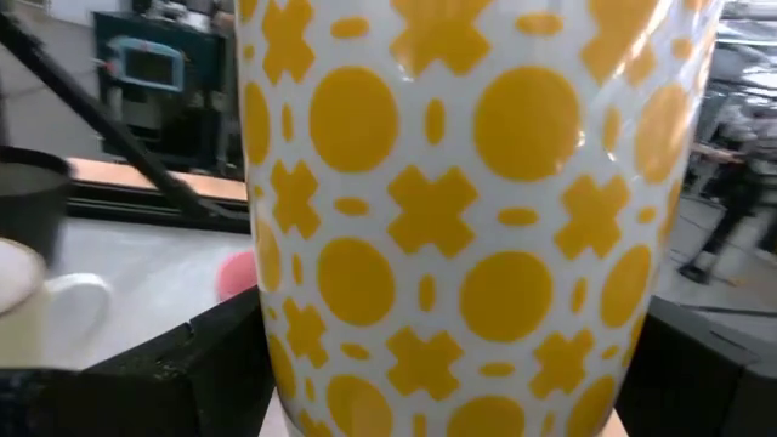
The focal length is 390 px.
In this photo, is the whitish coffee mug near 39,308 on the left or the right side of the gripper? left
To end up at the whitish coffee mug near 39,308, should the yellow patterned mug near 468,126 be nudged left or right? left
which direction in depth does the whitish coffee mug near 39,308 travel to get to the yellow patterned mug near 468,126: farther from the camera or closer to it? closer
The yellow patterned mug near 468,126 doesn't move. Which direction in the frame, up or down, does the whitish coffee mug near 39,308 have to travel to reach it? up
